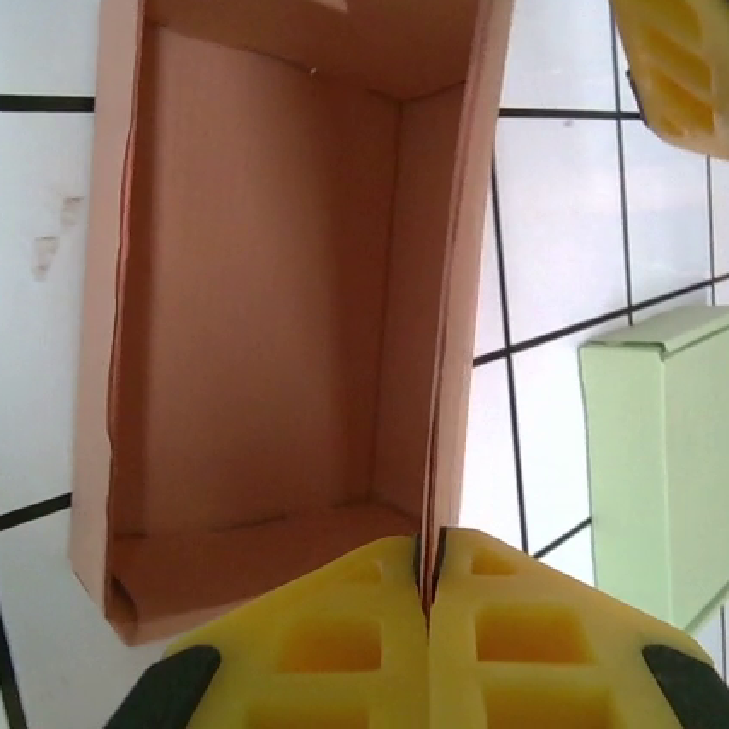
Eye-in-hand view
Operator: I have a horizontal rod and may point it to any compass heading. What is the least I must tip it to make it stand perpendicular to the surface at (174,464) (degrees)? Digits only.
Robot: 90
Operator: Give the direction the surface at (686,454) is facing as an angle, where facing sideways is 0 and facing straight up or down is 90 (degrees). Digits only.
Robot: 89
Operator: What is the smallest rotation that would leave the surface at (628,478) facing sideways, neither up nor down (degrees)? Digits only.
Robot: 3
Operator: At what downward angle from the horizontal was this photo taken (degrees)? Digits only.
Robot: 51
